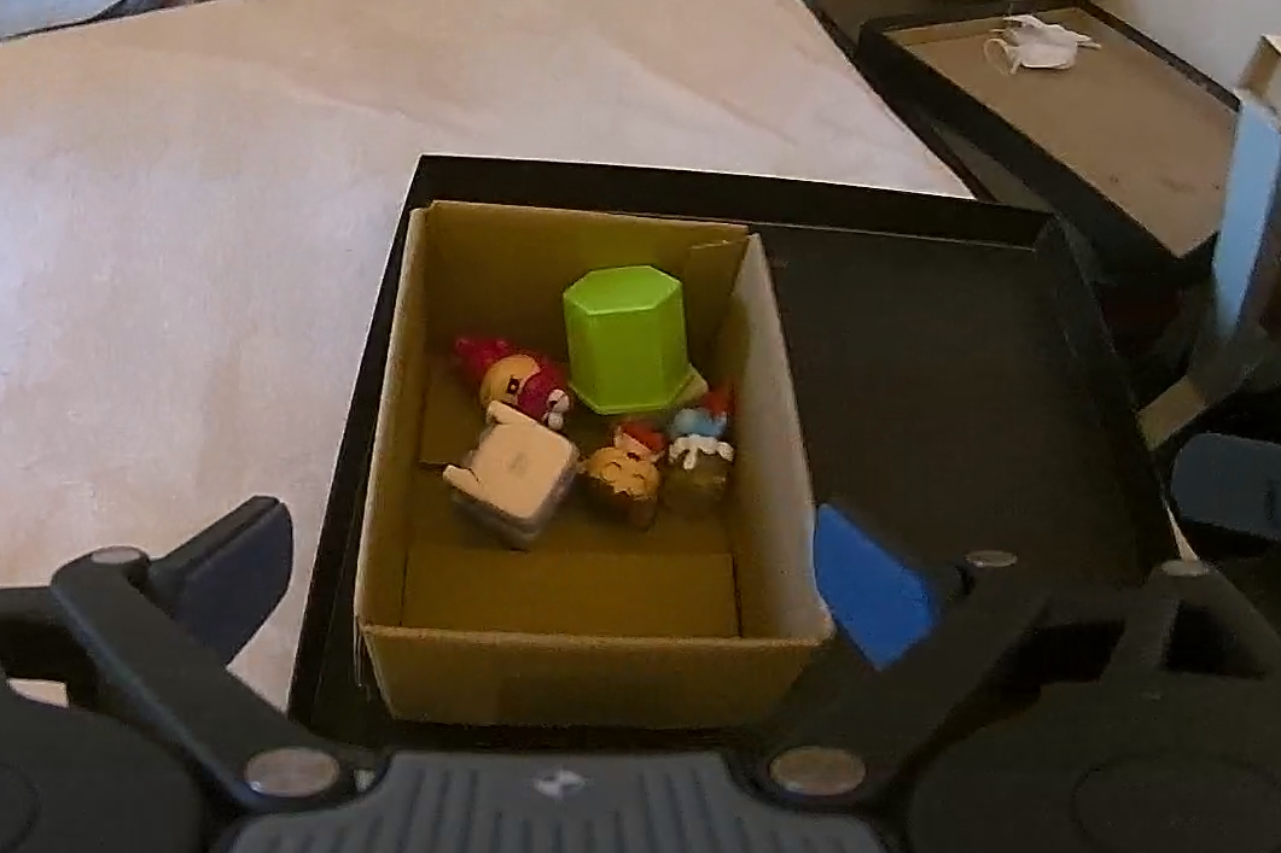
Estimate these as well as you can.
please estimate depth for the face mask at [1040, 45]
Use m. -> 0.76
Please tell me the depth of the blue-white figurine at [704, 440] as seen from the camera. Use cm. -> 38
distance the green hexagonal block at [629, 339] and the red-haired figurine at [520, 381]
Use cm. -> 5
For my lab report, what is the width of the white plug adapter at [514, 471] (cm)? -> 4
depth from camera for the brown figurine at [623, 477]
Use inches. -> 15
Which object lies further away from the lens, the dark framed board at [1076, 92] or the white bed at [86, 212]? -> dark framed board
